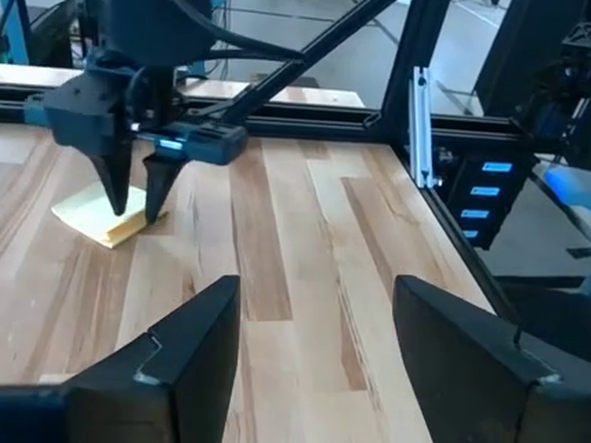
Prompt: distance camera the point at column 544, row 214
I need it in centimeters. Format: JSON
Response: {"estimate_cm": 223.7}

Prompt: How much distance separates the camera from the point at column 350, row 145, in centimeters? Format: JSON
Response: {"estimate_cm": 62.3}

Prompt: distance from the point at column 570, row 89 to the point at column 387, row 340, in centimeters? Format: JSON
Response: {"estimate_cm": 50.1}

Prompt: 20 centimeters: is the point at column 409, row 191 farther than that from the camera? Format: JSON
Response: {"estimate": true}

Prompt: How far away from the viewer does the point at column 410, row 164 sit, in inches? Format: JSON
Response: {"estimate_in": 22.9}

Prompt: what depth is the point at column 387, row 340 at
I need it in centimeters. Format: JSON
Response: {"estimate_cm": 36.2}

